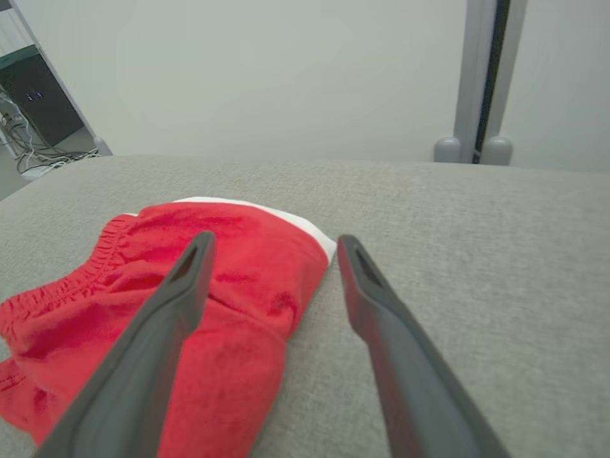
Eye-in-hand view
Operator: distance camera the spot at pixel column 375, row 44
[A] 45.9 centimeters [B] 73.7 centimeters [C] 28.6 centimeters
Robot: A
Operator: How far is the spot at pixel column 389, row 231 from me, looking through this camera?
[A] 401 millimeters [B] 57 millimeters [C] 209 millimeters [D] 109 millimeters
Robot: C
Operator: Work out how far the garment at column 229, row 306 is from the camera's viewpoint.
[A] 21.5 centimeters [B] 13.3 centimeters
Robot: B
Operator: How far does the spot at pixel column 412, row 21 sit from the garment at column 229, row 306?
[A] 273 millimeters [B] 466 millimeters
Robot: B
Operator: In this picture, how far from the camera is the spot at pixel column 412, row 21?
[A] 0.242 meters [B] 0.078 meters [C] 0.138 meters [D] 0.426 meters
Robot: D
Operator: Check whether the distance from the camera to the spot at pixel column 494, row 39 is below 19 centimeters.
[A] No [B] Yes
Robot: A
